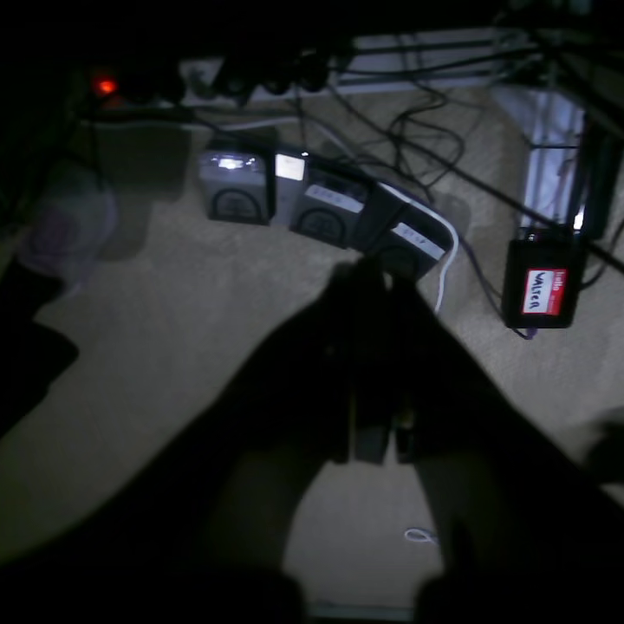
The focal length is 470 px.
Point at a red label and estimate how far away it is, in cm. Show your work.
Location: (545, 291)
Endpoints: (541, 314), (548, 268)
Size in pixels = √((548 − 541)² + (314 − 268)²) = 47 px
Real size ≈ 6.8 cm
Depth = focal length × real size / size in pixels = 470 × 6.8 / 47 = 68.0 cm
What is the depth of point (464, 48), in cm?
49.1
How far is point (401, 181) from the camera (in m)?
0.66
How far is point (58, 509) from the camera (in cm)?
121.2
